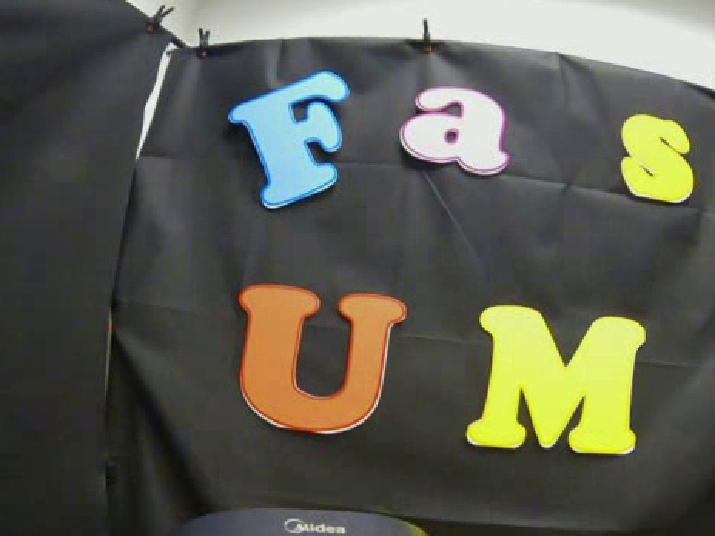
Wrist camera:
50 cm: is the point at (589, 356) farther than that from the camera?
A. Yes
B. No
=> A
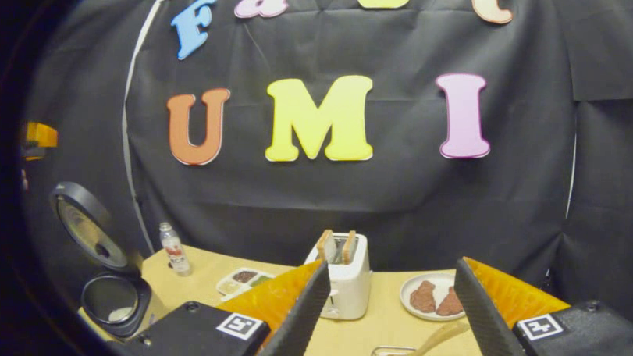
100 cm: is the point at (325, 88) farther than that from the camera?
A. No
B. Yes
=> A
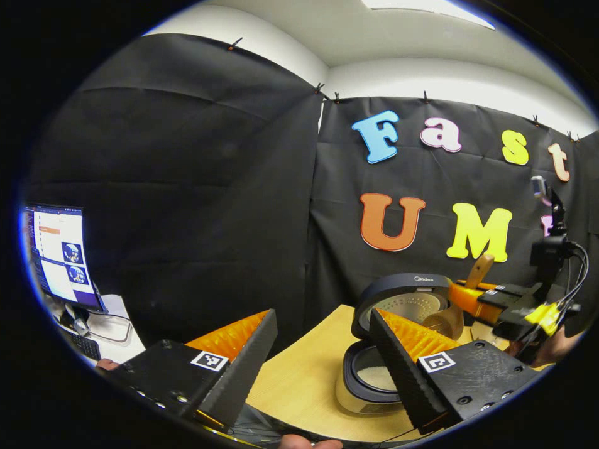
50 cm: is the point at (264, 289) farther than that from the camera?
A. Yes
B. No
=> A
